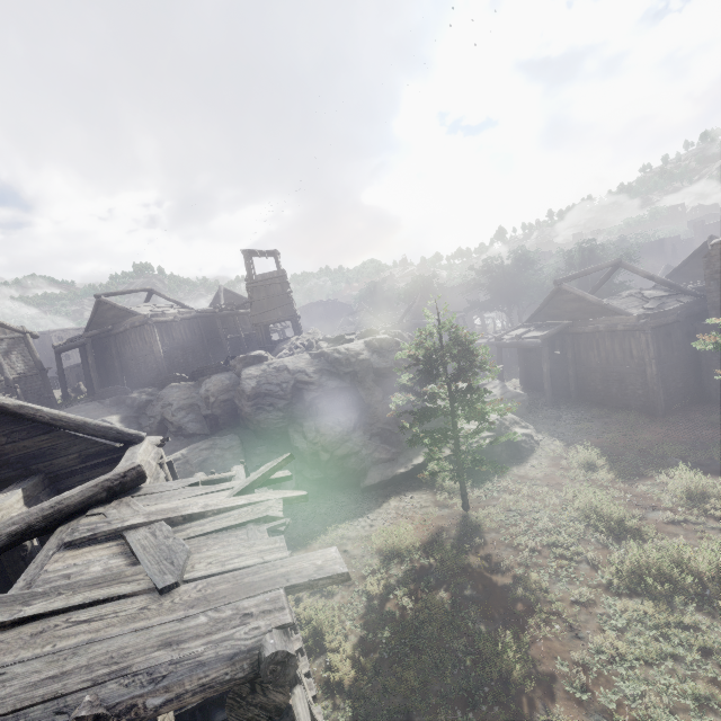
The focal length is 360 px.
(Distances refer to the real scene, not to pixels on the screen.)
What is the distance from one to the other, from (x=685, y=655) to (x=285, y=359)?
19.1 m

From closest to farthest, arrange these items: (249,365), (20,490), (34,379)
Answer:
1. (20,490)
2. (249,365)
3. (34,379)

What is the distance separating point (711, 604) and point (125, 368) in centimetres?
3651

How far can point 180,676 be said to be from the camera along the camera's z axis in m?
2.92

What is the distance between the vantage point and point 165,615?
346 cm

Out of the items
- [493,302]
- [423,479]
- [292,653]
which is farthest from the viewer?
[493,302]

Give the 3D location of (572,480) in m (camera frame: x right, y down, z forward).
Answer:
(8.69, 4.91, 14.76)

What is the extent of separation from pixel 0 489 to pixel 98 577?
8475mm

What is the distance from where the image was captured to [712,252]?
713 inches

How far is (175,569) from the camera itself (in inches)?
159

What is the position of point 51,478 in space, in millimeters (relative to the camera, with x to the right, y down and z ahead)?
(-8417, 3204, 9812)

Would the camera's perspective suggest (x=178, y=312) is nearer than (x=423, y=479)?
No

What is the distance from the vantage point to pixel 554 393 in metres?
25.7

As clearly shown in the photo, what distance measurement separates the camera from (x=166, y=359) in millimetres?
29766

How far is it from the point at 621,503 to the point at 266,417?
16.3 meters

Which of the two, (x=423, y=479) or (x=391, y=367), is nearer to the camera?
(x=423, y=479)

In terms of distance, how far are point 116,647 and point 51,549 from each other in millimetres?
2773

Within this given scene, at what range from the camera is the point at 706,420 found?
1758 centimetres

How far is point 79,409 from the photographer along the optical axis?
24.8m

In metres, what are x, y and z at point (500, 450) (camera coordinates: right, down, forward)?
(6.75, 4.31, 17.36)

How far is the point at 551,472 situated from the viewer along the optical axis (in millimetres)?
15602

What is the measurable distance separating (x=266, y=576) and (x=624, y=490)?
48.3 ft

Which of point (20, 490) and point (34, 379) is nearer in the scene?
point (20, 490)
